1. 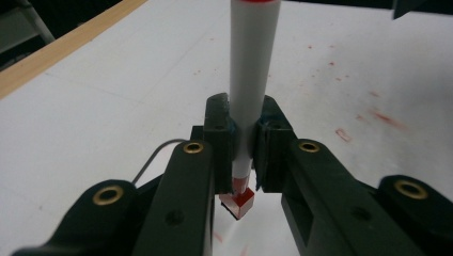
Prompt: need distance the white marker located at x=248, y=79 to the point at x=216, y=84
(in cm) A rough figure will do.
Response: 18 cm

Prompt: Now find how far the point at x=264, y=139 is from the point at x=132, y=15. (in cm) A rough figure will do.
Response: ~38 cm

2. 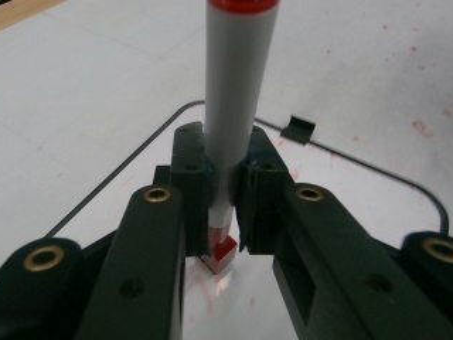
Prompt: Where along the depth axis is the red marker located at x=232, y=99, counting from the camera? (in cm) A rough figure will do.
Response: I'd say 7 cm.

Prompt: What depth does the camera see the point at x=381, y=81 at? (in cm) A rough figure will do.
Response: 24 cm or so.

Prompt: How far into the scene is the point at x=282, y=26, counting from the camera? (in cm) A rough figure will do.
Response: Approximately 29 cm.

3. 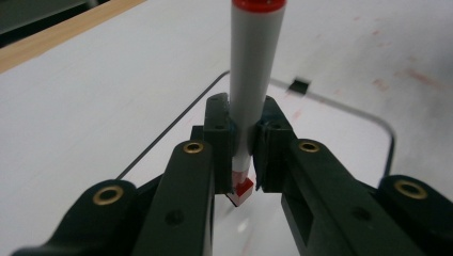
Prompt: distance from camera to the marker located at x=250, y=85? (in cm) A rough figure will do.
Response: It's 7 cm away.

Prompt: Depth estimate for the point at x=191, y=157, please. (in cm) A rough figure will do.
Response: Estimated at 7 cm.

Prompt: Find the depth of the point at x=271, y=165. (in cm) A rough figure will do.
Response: Roughly 8 cm from the viewpoint.

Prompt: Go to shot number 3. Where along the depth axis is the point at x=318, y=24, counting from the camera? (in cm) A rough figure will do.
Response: 31 cm, roughly.

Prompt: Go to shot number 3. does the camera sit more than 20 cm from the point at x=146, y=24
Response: yes

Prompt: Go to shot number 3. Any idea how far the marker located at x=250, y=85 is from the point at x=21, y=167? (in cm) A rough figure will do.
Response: The distance is about 20 cm.

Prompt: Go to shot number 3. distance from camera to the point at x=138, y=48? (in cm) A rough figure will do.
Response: Around 28 cm.

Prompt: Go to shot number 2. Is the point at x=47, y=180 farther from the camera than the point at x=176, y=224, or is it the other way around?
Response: Farther: the point at x=47, y=180

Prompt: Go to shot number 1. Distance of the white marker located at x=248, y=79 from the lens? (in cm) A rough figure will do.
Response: 7 cm, roughly.

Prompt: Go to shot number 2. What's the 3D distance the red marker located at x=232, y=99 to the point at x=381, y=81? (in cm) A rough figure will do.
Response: They're about 21 cm apart.

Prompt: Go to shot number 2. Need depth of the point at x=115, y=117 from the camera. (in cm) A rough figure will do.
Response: Its depth is about 20 cm.

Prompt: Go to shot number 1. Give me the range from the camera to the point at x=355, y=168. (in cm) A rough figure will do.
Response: That's 18 cm.

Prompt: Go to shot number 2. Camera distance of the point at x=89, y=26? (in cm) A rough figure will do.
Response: About 28 cm.

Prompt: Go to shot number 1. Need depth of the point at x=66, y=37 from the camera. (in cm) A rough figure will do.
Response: Estimated at 35 cm.

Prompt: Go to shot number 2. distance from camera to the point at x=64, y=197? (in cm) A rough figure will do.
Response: 16 cm from the camera.

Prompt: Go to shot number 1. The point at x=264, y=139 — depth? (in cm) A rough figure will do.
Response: Roughly 8 cm.

